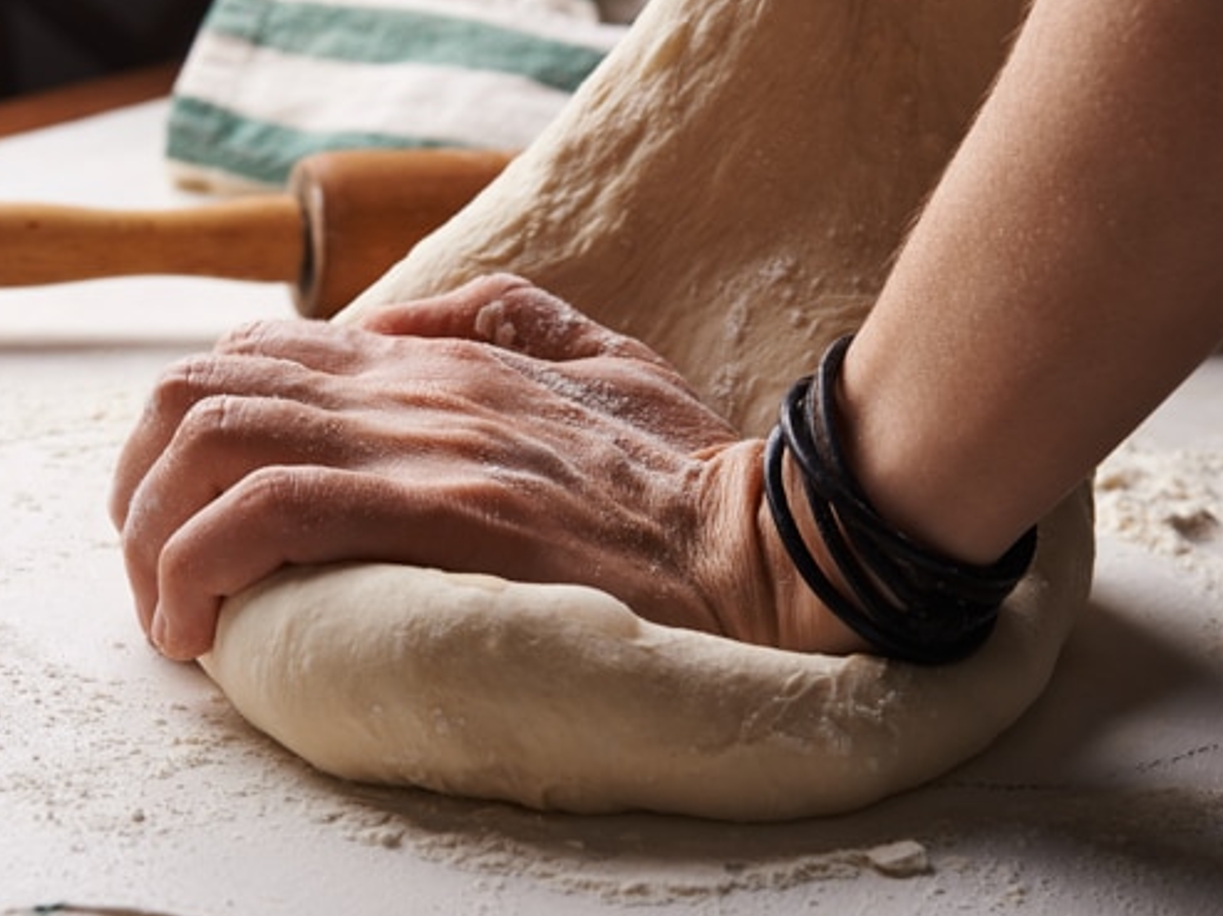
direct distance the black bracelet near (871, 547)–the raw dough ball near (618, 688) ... 2.7 in
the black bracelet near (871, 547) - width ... 2.9 in
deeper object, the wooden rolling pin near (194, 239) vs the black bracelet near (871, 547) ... the wooden rolling pin
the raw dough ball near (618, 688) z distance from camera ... 25.5 in
